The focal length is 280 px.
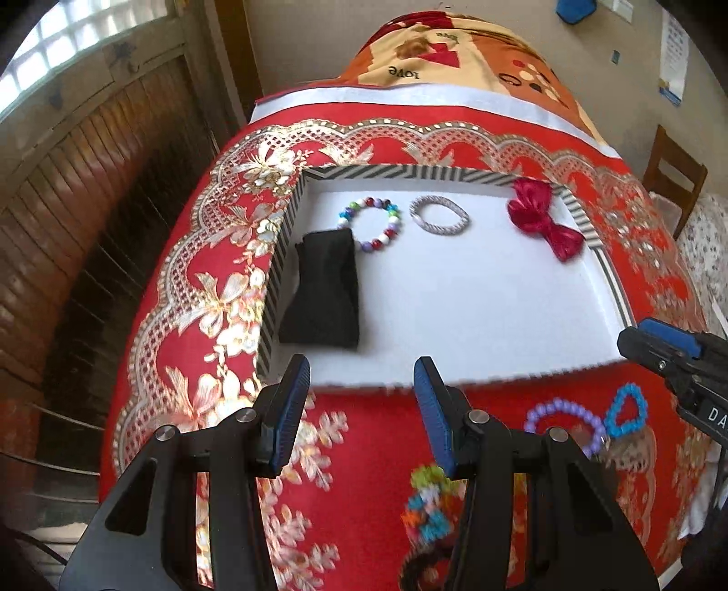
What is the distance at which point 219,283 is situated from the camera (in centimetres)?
25.1

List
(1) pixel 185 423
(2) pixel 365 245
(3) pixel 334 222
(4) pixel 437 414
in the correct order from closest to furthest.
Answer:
1. (4) pixel 437 414
2. (1) pixel 185 423
3. (2) pixel 365 245
4. (3) pixel 334 222

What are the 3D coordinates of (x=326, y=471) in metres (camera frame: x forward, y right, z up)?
(0.167, -0.024, -0.121)

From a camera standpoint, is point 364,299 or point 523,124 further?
point 523,124

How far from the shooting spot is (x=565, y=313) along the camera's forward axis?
0.710 ft

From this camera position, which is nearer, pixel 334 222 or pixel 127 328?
pixel 334 222

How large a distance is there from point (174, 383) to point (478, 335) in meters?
0.263

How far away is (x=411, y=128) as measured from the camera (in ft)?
1.089

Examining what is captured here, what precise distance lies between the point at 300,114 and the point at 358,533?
0.491 meters

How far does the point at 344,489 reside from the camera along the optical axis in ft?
0.525

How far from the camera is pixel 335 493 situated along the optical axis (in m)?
0.158

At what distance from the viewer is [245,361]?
0.210 meters

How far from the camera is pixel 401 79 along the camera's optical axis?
14.09 inches

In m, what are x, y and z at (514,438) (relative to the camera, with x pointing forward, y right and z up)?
(0.070, 0.048, -0.044)

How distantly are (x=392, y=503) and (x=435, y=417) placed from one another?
4.78 inches

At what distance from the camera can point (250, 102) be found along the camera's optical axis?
1.881 ft

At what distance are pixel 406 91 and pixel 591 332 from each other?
0.415m

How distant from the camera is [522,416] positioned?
6.91 inches

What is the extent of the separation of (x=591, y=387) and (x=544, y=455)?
196 mm

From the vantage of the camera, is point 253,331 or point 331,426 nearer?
point 331,426

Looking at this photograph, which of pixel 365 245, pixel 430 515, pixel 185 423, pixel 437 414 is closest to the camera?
pixel 437 414

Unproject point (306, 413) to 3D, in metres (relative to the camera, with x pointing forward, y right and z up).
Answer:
(0.189, -0.039, -0.083)

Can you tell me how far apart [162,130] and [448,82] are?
1.660 ft
